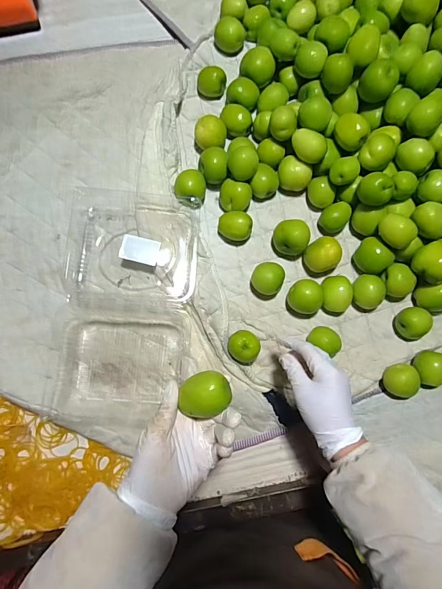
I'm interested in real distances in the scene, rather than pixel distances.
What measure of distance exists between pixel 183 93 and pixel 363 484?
0.657 meters

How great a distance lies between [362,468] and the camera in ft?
1.172

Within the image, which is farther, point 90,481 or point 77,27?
point 77,27

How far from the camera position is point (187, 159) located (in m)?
0.611

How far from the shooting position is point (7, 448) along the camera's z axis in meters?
0.543

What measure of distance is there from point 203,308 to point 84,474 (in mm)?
319

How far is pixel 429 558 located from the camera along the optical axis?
12.55 inches

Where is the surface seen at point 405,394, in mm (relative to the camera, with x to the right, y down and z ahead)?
(276, 149, 520)

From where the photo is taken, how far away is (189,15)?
0.658m

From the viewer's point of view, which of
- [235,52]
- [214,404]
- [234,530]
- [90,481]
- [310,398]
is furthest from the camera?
[235,52]

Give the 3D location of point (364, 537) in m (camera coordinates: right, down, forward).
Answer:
(0.144, 0.242, 0.346)

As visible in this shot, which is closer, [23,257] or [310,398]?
[310,398]

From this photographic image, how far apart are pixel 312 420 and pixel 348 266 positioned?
0.285 metres

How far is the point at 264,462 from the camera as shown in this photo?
0.545 m

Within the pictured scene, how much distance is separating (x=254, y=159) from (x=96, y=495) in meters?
0.483

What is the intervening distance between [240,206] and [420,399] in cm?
41.4

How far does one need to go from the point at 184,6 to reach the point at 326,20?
0.920 feet

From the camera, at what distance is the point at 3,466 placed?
0.540 m

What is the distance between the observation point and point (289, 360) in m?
0.451

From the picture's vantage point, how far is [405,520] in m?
0.334

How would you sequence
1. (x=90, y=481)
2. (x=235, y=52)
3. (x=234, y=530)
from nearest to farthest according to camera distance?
(x=234, y=530), (x=90, y=481), (x=235, y=52)

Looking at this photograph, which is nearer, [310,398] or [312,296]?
[310,398]

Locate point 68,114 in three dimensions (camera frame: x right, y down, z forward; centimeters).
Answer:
(-27.2, -32.3, 62.1)
